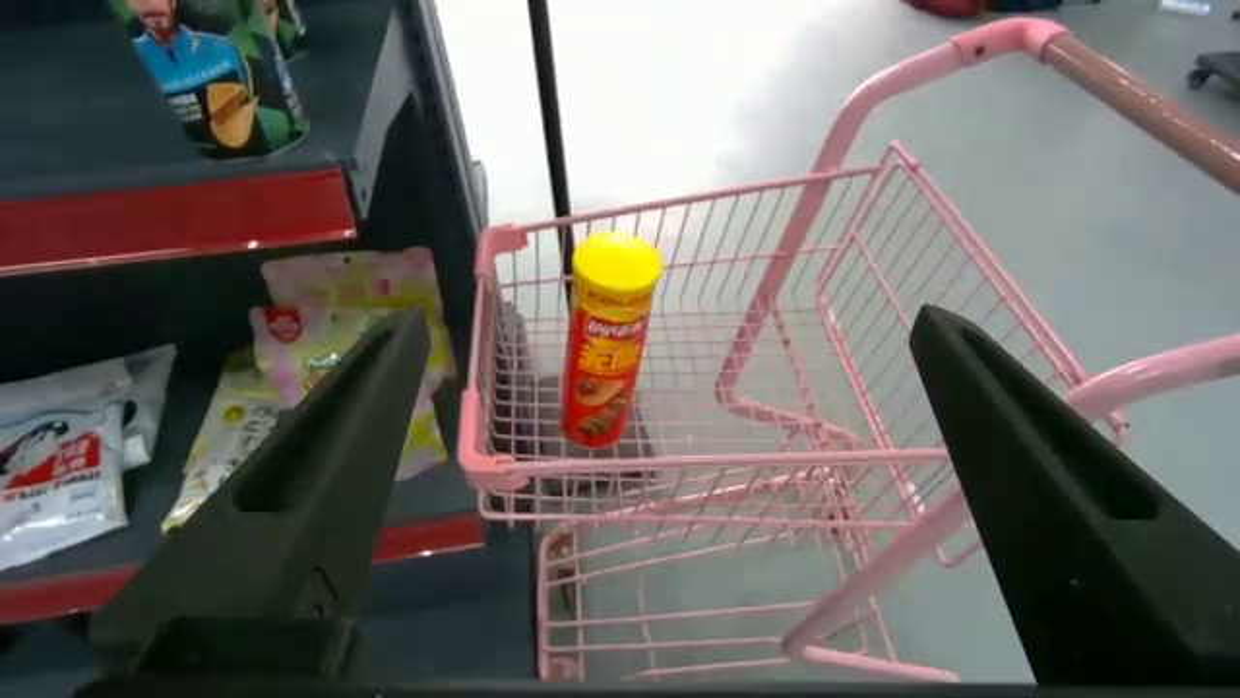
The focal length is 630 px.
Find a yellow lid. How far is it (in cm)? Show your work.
Position in the image: (619, 262)
Endpoints: (576, 257), (661, 268)
Size in the image = sqrt((661 - 576)^2 + (268 - 257)^2) = 86 px
Physical size ≈ 6.5 cm
Depth = focal length * physical size / size in the image = 630 * 6.5 / 86 = 47.6 cm
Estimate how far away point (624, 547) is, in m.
1.133
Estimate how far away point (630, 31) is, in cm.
259.9
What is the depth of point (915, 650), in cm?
103.9
